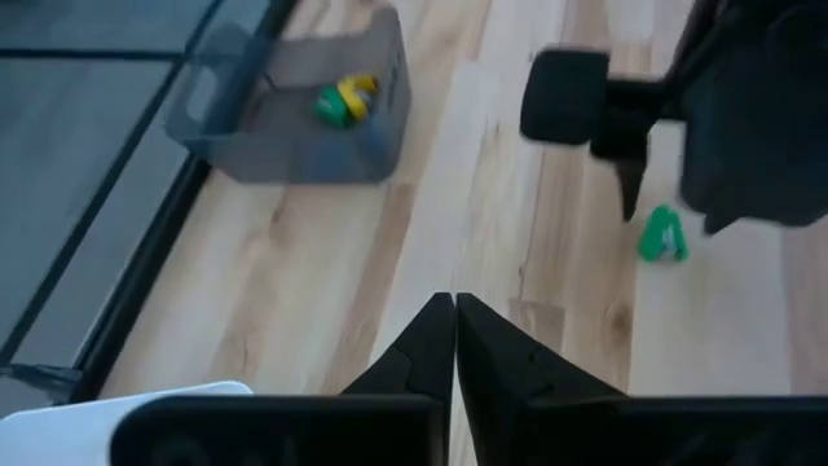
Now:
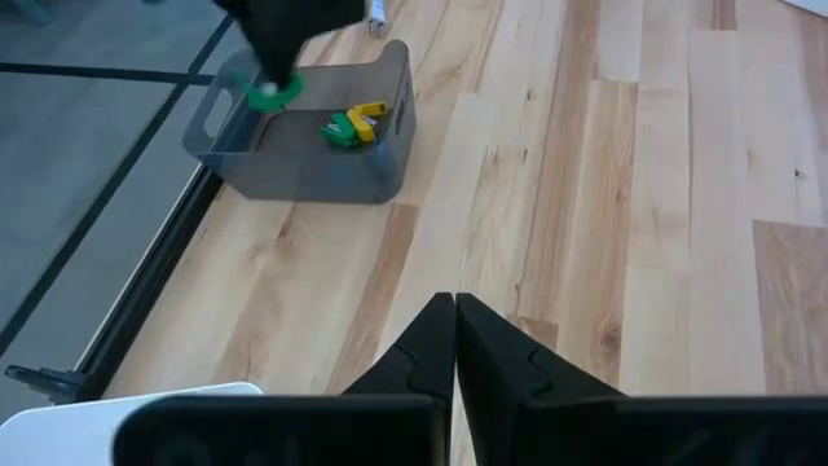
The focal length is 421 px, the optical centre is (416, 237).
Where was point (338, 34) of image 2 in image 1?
[327, 1]
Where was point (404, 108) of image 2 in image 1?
[396, 81]
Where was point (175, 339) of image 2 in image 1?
[170, 332]
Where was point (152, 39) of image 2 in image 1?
[145, 16]
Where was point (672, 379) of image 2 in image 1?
[687, 366]
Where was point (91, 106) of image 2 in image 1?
[89, 89]
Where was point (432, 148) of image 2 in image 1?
[429, 122]
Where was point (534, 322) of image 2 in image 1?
[540, 308]
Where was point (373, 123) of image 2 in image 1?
[365, 98]
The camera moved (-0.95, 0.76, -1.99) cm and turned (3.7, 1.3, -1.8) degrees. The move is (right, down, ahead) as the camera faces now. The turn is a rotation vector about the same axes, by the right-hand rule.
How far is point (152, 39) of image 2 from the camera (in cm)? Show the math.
Same point in image 1: (145, 16)
Lens distortion: small
Without the rotation = (145, 16) rotated by (-3.7, -1.3, 1.8) degrees = (147, 38)
Parallax in x = 147 − 152 = -5 px, too small to triangulate
Estimated depth ≈ 229.1 cm
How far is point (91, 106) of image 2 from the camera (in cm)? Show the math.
Same point in image 1: (89, 89)
Lens distortion: small
Without the rotation = (89, 89) rotated by (-3.7, -1.3, 1.8) degrees = (85, 106)
Parallax in x = 85 − 91 = -6 px, too small to triangulate
Estimated depth ≈ 208.8 cm
